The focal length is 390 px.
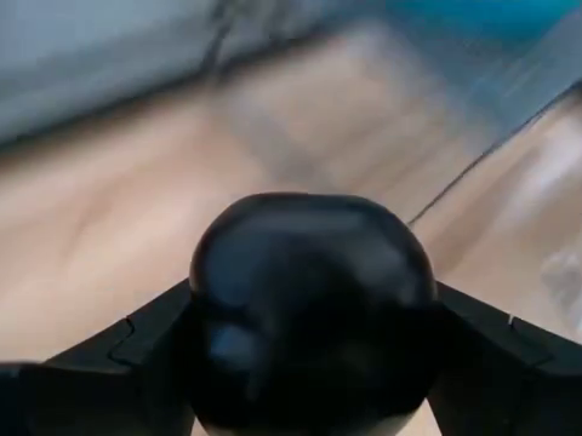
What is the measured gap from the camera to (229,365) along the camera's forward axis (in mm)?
70

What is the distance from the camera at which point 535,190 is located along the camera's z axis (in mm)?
384

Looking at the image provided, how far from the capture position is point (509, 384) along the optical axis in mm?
64

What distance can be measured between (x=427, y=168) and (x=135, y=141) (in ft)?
0.828

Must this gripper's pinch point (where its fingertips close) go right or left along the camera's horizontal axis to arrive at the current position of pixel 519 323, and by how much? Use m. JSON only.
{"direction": "right", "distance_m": 0.037}

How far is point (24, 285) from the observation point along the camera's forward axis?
228 mm

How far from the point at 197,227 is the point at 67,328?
0.102m

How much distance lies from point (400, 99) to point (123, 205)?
0.930ft

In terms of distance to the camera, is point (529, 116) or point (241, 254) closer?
point (241, 254)

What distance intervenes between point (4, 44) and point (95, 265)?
0.702ft

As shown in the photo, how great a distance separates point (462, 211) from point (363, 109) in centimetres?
13.0

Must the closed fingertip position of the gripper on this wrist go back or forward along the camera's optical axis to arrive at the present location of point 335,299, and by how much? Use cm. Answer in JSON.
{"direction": "back", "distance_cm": 3.9}

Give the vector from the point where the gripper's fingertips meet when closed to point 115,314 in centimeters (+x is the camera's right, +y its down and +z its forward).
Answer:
(-11.2, 3.9, 12.4)

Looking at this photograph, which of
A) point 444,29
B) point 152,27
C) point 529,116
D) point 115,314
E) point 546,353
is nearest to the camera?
point 546,353

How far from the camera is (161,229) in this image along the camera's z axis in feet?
0.879

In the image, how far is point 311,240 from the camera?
75 mm

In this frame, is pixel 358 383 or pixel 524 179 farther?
pixel 524 179

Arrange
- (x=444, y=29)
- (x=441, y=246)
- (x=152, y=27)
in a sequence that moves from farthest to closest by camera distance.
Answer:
(x=444, y=29)
(x=152, y=27)
(x=441, y=246)

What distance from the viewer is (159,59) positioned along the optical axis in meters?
0.338

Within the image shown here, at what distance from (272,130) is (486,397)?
29.2cm

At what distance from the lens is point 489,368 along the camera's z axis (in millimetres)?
69

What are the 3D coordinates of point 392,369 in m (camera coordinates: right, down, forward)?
(0.018, 0.028, 0.072)

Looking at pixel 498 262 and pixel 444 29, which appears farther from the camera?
pixel 444 29

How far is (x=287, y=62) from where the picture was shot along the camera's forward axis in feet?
1.259

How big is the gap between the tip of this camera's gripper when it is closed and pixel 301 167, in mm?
224

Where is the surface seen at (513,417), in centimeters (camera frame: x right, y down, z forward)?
(3.5, 3.2, 6.3)

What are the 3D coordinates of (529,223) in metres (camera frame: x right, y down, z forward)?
(0.214, 0.005, 0.362)
